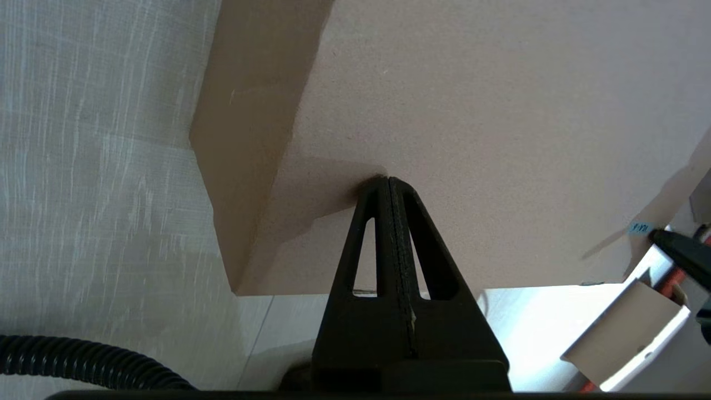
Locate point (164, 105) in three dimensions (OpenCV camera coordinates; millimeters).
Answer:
(-109, -56, 204)

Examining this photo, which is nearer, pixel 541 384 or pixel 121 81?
pixel 121 81

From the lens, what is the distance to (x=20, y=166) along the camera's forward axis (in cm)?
18.0

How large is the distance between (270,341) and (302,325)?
0.110 feet

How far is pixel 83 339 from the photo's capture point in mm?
242

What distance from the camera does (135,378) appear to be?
8.62 inches

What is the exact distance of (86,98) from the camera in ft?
0.599

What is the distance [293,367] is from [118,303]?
0.198m

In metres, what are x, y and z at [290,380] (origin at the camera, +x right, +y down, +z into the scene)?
(-0.070, 0.187, 0.383)

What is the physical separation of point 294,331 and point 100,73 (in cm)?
27.0

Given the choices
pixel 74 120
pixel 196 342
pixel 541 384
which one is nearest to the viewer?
pixel 74 120

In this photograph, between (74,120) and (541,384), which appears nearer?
(74,120)

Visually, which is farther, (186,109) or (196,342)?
(196,342)

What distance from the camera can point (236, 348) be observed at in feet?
1.077

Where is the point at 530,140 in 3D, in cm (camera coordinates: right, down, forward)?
(9.4, -3.5, 19.3)

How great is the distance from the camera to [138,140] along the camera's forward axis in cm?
20.6

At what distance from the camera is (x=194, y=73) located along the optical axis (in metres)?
0.204

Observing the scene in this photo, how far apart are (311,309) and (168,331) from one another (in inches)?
5.04

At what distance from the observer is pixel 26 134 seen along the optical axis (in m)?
0.176

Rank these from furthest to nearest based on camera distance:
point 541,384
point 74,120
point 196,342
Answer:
point 541,384 → point 196,342 → point 74,120

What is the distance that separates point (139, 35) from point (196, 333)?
224mm

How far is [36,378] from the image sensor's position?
0.787ft
